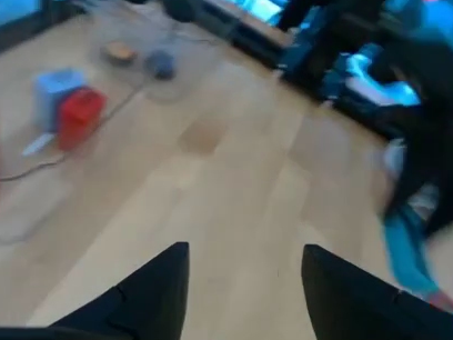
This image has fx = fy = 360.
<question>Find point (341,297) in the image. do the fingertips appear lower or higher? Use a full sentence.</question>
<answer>In the image, the fingertips appear higher than point (341,297).</answer>
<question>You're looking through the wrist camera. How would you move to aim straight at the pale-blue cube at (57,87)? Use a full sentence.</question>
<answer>You point straight at the pale-blue cube at (57,87) after moving 6.6 inches to the left and 1.4 inches up.</answer>
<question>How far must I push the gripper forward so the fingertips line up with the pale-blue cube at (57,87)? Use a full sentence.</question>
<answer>For the fingertips to be even with the pale-blue cube at (57,87), the arm must advance 11.0 inches.</answer>
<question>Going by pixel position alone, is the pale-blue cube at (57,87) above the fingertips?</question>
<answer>Yes.</answer>
